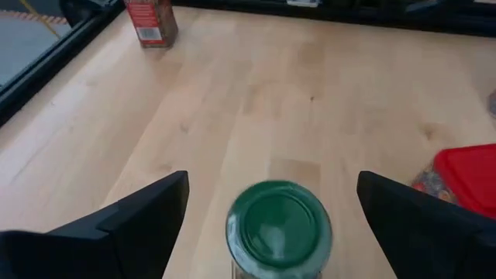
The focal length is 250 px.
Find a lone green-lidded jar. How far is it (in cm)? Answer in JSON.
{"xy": [280, 227], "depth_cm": 10.3}
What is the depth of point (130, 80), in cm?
32.1
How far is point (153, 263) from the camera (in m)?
0.076
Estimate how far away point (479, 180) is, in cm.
14.6
